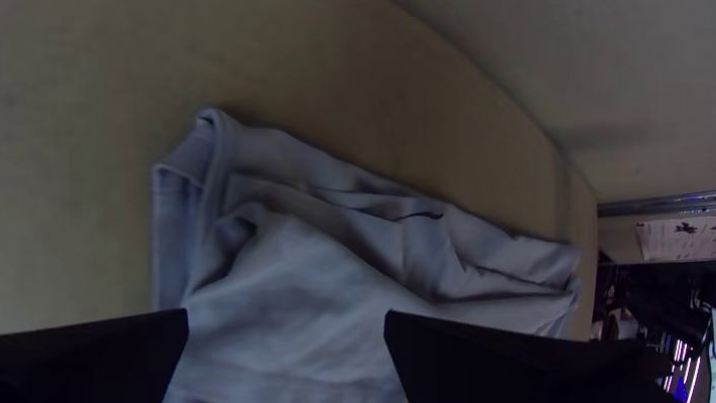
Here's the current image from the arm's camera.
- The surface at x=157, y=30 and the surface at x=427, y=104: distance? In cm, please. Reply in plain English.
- A string stretched from the surface at x=157, y=30 to the surface at x=427, y=104 would measure 22.3 centimeters.
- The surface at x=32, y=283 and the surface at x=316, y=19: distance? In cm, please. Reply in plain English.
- A string stretched from the surface at x=32, y=283 to the surface at x=316, y=19 would measure 24.8 centimeters.
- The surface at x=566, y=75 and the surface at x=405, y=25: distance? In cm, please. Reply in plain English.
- A string stretched from the surface at x=566, y=75 to the surface at x=405, y=25 would measure 24.4 centimeters.
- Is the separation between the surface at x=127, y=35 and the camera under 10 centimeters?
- No.
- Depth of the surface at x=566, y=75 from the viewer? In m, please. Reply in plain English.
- The z-distance from the camera to the surface at x=566, y=75 is 0.378 meters.
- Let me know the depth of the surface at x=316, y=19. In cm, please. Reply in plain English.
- Looking through the camera, the surface at x=316, y=19 is about 23.3 centimeters away.
